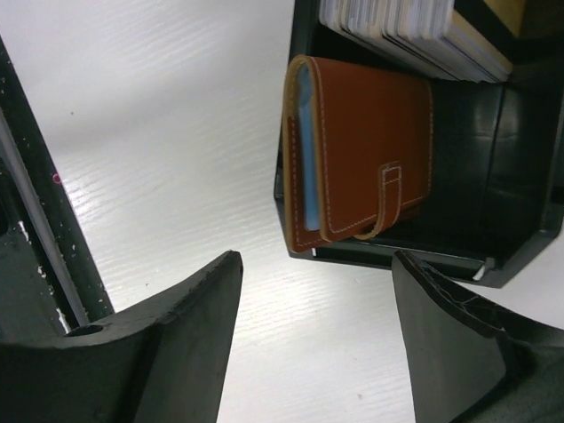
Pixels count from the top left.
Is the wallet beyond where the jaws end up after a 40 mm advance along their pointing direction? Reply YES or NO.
YES
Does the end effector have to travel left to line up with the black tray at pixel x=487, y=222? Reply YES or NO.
NO
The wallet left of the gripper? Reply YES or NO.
NO
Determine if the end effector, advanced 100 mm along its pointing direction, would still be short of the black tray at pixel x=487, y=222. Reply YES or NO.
NO
